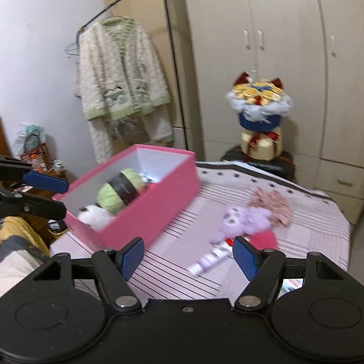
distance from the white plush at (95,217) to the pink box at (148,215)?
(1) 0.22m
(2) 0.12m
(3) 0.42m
2

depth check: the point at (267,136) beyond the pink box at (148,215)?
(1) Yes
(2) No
1

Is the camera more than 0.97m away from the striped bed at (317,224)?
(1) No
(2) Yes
1

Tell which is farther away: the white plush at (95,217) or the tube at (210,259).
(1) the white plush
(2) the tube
1

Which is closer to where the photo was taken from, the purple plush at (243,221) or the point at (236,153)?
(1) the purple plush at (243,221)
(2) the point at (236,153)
1

